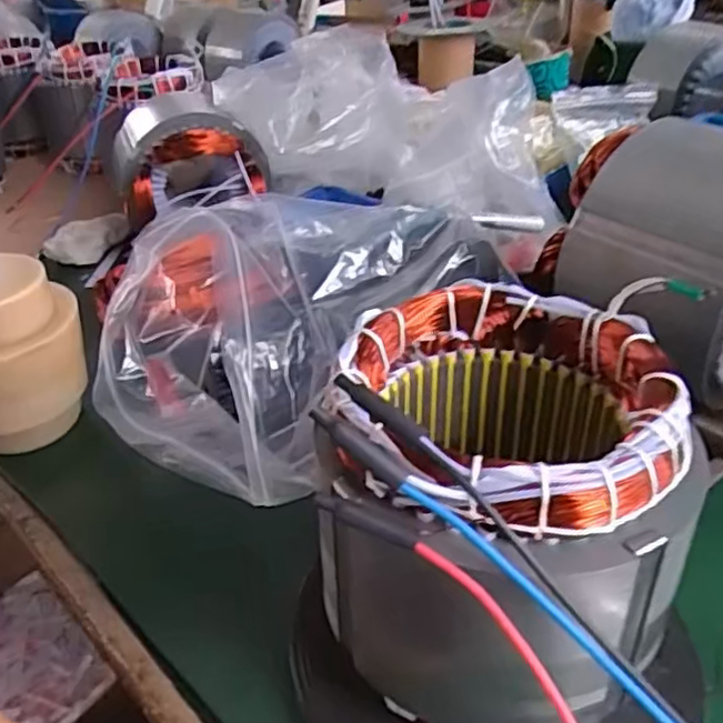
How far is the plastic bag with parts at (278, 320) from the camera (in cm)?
55.1
